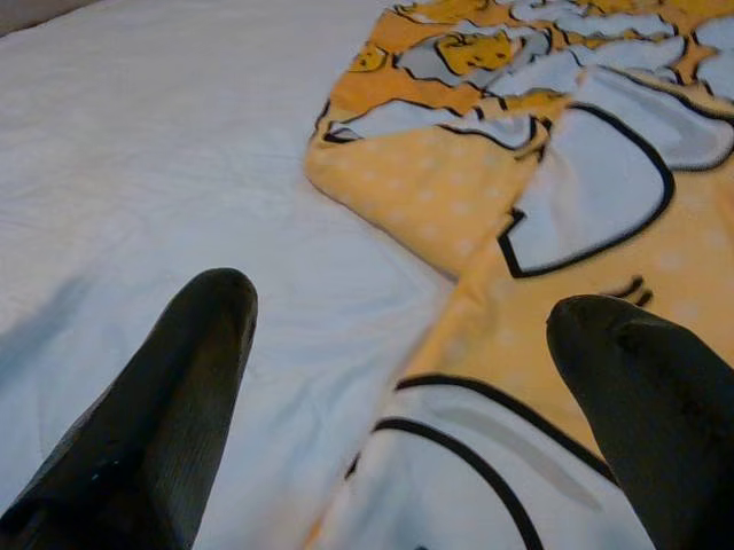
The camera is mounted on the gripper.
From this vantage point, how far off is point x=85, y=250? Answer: It's 14.2 inches away.
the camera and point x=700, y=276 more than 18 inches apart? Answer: no
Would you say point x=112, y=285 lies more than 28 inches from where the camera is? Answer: no
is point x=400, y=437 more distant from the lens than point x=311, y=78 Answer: no
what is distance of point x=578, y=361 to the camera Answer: Around 3.6 inches.
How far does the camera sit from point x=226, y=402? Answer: Roughly 3.3 inches from the viewpoint.
